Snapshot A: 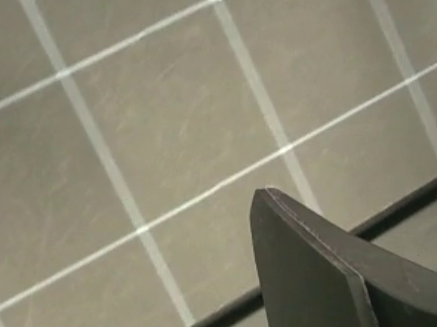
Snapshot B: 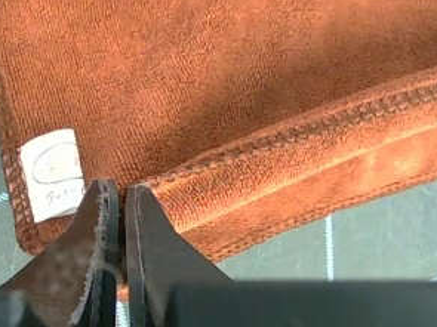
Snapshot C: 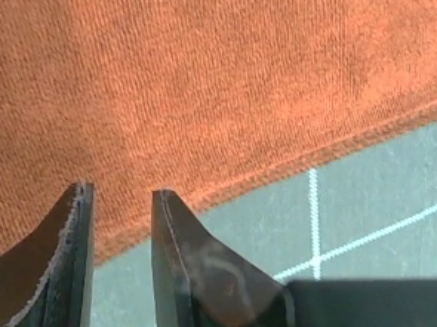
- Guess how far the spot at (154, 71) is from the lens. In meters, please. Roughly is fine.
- 0.17 m
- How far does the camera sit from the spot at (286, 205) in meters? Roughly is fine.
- 0.22 m
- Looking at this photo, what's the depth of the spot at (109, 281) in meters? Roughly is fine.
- 0.20 m
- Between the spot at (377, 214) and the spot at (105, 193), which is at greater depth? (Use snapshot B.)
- the spot at (377, 214)
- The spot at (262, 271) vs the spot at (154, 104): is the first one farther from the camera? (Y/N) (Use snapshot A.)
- N
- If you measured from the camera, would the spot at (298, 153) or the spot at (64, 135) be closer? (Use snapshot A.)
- the spot at (64, 135)
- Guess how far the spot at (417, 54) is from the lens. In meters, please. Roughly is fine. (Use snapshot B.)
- 0.26 m
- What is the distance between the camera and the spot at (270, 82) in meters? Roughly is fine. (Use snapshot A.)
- 0.39 m
